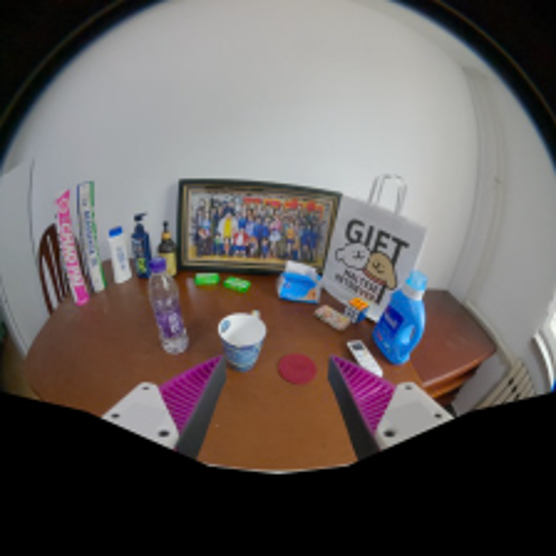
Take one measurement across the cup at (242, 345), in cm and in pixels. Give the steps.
Actual size ≈ 12.3 cm
Edges: (242, 313), (242, 371)
Apparent size = 371 - 313 = 58 px
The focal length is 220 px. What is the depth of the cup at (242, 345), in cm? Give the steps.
Depth = focal length · actual size / apparent size = 220 · 12.3 / 58 = 46.7 cm
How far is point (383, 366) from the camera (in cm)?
49.2
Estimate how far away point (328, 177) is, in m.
0.777
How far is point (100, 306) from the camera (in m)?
0.510
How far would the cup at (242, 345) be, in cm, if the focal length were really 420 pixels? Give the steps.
Depth = focal length · actual size / apparent size = 420 · 12.3 / 58 = 89.1 cm
